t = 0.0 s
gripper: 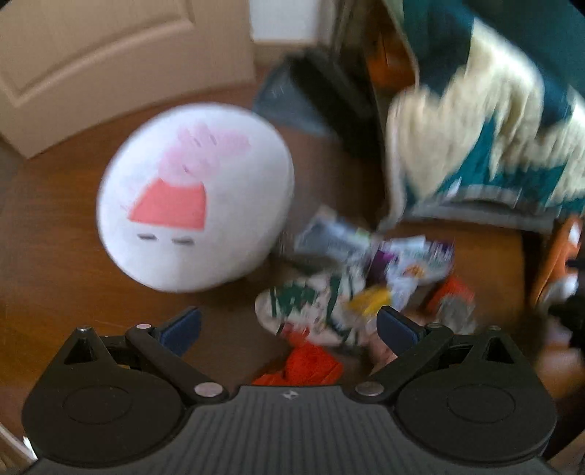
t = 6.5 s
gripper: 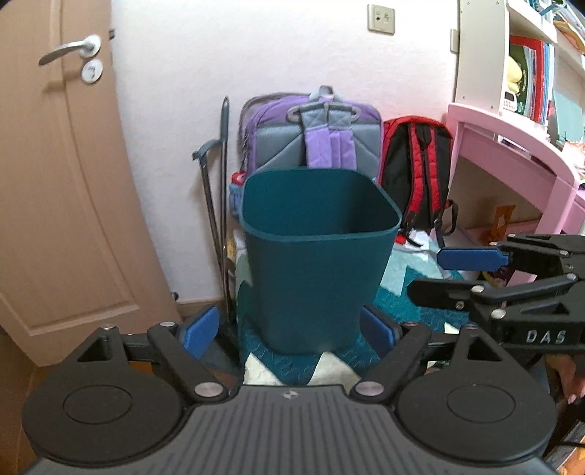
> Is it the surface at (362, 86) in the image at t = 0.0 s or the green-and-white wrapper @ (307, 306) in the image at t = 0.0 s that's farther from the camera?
The surface at (362, 86) in the image at t = 0.0 s
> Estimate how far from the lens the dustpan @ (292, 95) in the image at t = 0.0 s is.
58.3 cm
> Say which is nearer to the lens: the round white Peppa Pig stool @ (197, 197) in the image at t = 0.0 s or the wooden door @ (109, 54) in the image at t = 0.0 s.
The round white Peppa Pig stool
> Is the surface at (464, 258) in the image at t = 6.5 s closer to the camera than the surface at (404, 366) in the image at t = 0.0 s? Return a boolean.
False
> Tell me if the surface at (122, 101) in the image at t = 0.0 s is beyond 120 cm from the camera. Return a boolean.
False
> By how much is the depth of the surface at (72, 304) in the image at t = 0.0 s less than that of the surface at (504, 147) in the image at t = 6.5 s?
10.6 cm
